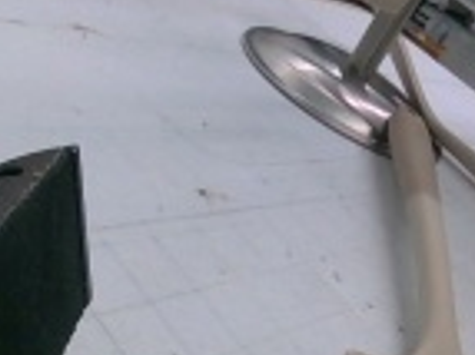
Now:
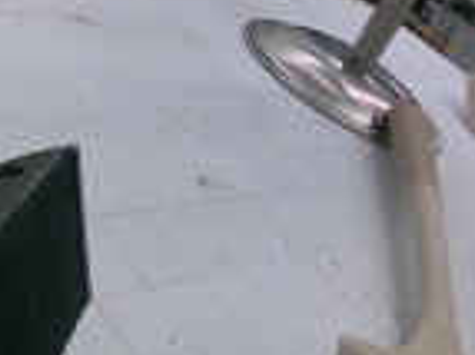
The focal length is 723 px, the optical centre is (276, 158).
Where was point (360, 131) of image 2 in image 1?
[360, 140]
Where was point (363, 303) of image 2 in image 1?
[365, 316]
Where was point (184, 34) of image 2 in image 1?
[183, 43]
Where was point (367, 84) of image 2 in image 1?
[366, 93]
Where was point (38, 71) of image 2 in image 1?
[37, 81]
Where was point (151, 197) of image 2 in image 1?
[151, 209]
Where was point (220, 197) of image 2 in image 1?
[221, 208]
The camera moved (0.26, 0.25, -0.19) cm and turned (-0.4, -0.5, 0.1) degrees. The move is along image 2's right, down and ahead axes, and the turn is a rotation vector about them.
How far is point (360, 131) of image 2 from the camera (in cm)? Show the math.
Same point in image 1: (360, 140)
Lens distortion: small
With the camera's turn undone = (360, 140) rotated by (0.4, 0.5, -0.1) degrees = (366, 135)
Shift in x = 366 − 360 = 6 px, too small to triangulate
Depth ≈ 40.7 cm
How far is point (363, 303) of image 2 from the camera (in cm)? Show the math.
Same point in image 1: (365, 316)
Lens distortion: small
With the camera's turn undone = (365, 316) rotated by (0.4, 0.5, -0.1) degrees = (372, 311)
Shift in x = 372 − 363 = 9 px, too small to triangulate
Depth ≈ 26.1 cm
